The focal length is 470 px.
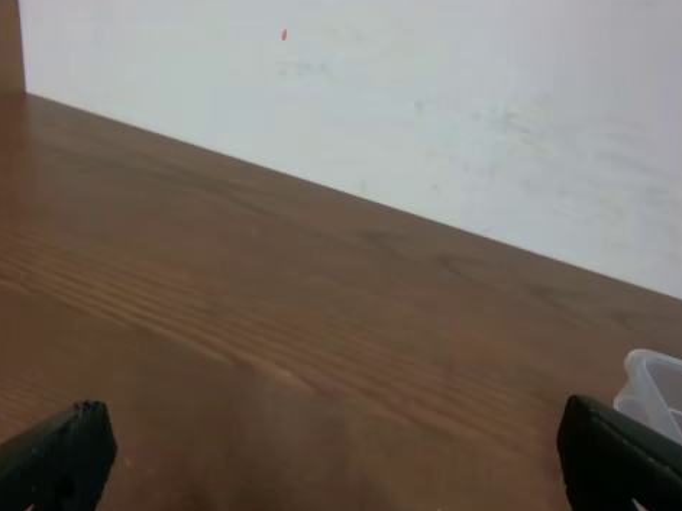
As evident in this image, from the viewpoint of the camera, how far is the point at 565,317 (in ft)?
1.622

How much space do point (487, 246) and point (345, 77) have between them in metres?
0.270

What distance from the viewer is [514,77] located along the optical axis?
0.518 metres

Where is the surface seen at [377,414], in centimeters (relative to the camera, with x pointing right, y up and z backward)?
(2.4, -10.8, -32.0)

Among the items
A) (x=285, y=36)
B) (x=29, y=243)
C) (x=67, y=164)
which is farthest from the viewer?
(x=285, y=36)

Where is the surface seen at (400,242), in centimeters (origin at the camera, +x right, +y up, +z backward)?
(6.8, 1.5, -54.3)

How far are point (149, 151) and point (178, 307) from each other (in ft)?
1.004

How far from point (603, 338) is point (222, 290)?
0.378 meters

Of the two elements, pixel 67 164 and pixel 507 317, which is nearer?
pixel 507 317

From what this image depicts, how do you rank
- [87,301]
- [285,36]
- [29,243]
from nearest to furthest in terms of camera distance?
[87,301] → [29,243] → [285,36]

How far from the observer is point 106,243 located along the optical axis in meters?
0.403

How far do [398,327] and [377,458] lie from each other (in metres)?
0.137

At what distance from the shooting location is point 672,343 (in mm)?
505

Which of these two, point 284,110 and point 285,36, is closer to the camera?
point 285,36

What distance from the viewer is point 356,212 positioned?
0.581 meters

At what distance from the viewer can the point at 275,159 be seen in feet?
2.033

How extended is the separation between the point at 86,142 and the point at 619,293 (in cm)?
67.2

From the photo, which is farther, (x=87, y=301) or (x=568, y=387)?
(x=568, y=387)

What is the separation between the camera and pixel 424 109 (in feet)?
1.811

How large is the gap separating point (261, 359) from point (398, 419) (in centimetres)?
10.4

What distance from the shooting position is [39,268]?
354mm

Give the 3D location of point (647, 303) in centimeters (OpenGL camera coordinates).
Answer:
(36.9, -5.7, -57.4)

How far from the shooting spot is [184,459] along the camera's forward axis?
0.256 metres
